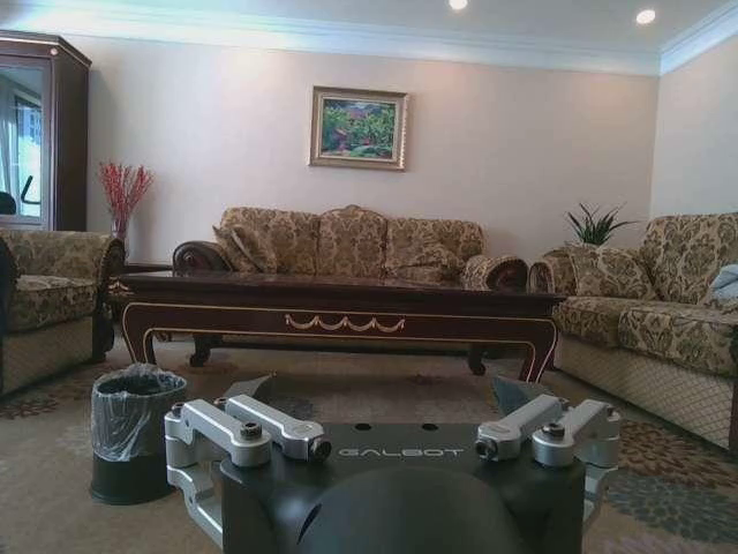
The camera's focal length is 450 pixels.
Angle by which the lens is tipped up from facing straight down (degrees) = 88
